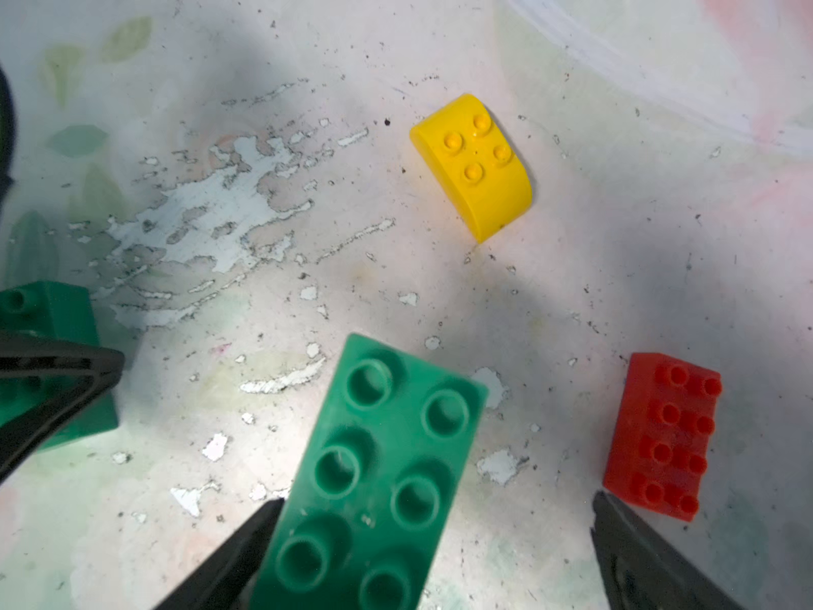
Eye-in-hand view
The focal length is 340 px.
<question>from the fingertips, is the green brick at pixel <364, 513> under 2 centimeters away</question>
<answer>no</answer>
<question>Am I, at my fingertips, closer than 9 centimeters to the yellow round-topped brick at pixel <473, 161>?</question>
<answer>no</answer>
